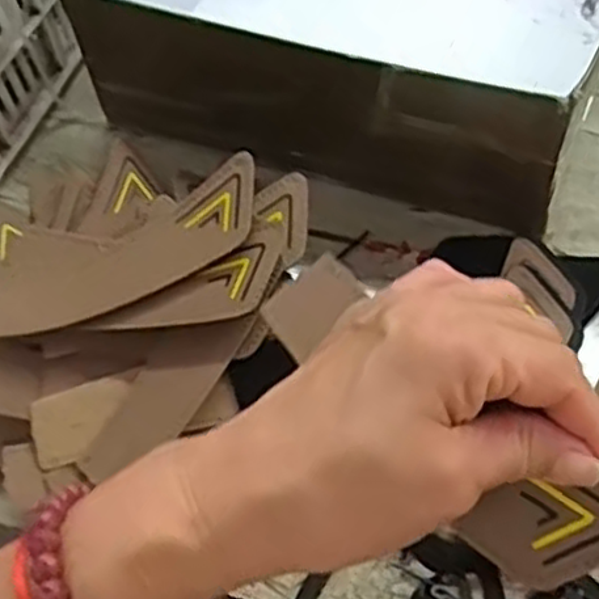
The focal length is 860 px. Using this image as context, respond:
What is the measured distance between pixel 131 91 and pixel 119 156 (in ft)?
0.249

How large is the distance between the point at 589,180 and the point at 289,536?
1.321 feet

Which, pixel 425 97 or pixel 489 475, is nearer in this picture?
pixel 489 475

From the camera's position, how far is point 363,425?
0.719 ft

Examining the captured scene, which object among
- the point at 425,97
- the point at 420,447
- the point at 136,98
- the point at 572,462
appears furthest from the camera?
the point at 136,98

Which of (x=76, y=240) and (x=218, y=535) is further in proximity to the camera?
(x=76, y=240)

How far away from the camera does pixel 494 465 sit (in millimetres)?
233

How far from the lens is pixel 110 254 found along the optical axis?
0.472 meters

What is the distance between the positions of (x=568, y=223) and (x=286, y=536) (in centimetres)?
36.5

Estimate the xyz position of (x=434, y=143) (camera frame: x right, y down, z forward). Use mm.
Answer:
(80, -92, 495)

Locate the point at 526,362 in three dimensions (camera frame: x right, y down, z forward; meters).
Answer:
(0.062, 0.017, 0.233)

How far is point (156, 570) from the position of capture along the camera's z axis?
9.03 inches

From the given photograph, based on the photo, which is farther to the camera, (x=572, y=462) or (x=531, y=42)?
(x=531, y=42)

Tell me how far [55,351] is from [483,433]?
278 millimetres

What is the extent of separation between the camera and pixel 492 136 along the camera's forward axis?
472 millimetres

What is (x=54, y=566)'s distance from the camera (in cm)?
23.4

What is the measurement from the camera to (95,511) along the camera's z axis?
0.249m

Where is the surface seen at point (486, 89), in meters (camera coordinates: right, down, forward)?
(0.101, -0.113, 0.448)

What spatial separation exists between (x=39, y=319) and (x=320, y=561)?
261 mm

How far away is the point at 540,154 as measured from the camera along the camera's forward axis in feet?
1.532

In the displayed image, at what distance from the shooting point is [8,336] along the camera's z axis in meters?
0.445

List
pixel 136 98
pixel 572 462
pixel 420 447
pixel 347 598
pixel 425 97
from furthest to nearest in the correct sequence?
pixel 136 98, pixel 425 97, pixel 347 598, pixel 572 462, pixel 420 447

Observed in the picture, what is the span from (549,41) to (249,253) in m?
0.335
